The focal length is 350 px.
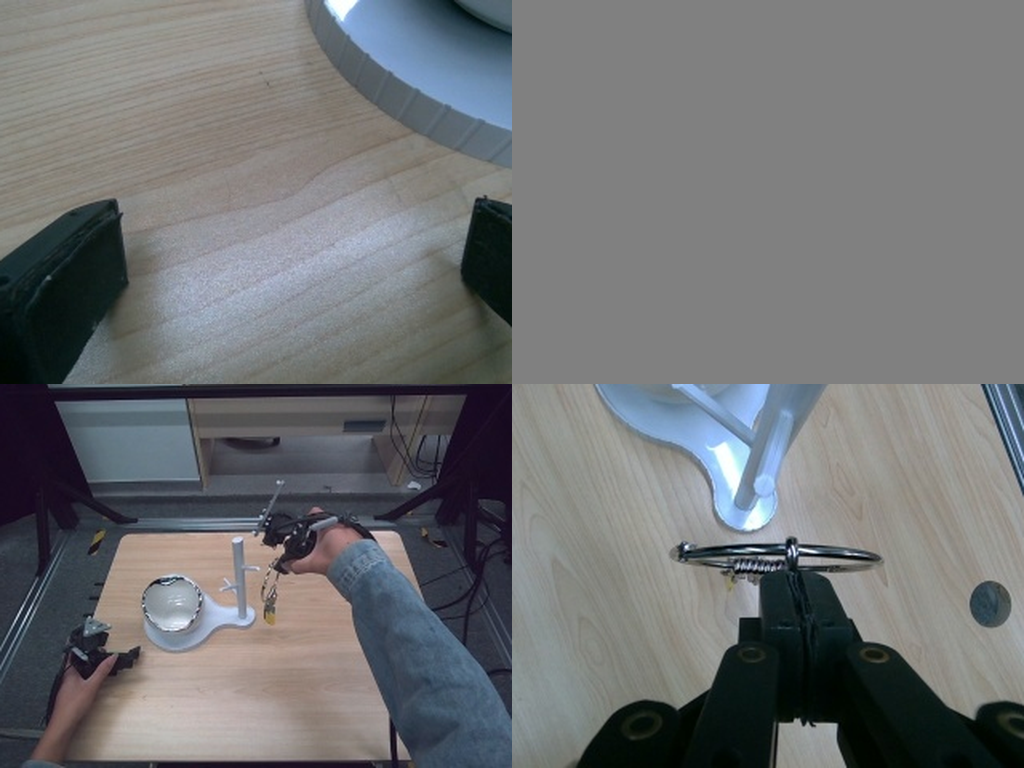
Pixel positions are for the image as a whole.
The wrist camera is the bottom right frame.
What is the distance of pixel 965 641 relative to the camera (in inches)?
14.32

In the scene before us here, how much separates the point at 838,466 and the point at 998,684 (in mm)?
283

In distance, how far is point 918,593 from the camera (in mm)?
356

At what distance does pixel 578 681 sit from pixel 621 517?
0.482 feet

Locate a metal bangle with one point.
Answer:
(780, 556)

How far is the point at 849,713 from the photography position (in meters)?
0.072

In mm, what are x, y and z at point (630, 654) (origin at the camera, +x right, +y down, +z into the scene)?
(-121, 70, 305)

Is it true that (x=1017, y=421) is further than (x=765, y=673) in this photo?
Yes

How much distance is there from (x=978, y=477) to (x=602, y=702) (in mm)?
431

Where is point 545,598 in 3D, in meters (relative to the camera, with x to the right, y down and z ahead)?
(-0.191, 0.020, 0.293)

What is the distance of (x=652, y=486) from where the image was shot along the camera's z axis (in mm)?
311

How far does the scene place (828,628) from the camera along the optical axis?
0.078 metres

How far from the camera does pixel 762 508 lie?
0.318 m

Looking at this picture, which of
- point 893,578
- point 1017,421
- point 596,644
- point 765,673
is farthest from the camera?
point 1017,421

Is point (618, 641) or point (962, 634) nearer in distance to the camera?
point (618, 641)

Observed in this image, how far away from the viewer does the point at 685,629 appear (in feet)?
1.031

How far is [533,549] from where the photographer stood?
292 millimetres

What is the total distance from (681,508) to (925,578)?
25.2 centimetres
